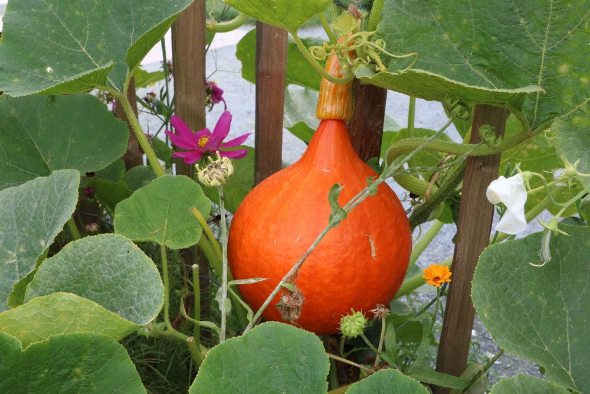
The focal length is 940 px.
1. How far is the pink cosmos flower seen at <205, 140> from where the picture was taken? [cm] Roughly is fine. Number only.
103
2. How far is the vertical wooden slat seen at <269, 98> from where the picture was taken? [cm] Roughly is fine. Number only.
110
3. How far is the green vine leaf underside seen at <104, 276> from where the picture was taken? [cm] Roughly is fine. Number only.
83
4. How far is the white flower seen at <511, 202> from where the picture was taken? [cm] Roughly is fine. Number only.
69
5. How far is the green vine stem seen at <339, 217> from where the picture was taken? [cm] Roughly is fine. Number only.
79
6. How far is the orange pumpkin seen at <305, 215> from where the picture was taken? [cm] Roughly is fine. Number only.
88
